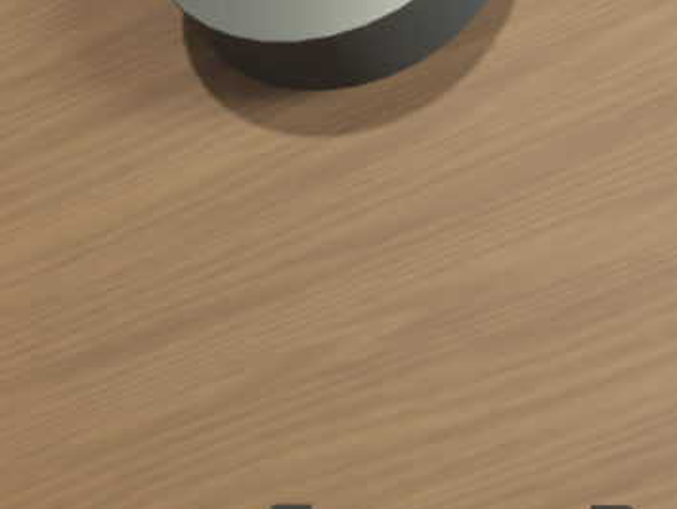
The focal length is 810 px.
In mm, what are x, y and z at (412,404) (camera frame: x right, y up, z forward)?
(17, -35, 188)

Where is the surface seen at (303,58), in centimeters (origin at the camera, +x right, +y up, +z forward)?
(-0.9, 5.1, 21.1)

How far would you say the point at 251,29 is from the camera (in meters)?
0.210

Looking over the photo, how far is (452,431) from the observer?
7.22 inches

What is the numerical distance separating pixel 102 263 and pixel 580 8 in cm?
14.7

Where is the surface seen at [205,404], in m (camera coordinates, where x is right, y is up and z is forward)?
(-0.033, -0.038, 0.204)

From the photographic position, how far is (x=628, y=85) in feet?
0.653

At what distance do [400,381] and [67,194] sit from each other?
116mm

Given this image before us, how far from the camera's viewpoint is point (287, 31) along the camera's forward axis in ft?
0.676

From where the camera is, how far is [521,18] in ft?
0.705

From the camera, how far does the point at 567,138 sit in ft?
0.653

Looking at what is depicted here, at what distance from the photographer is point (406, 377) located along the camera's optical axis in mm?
191

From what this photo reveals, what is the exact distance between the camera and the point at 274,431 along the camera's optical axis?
196mm

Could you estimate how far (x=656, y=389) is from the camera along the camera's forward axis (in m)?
0.173

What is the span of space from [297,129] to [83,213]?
2.62 inches
